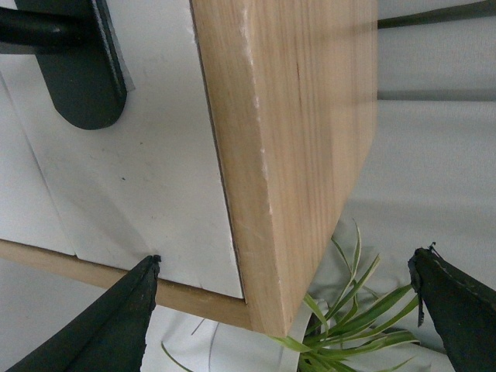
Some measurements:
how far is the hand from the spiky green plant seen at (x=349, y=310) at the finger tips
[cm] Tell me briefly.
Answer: Around 41.0 cm to the spiky green plant seen at (x=349, y=310).
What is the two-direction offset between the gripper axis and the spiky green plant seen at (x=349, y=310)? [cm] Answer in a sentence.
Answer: To center the spiky green plant seen at (x=349, y=310) on the tool axis, the gripper moves 14.0 cm right and 31.1 cm down.
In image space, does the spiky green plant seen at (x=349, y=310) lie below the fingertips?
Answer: Yes.
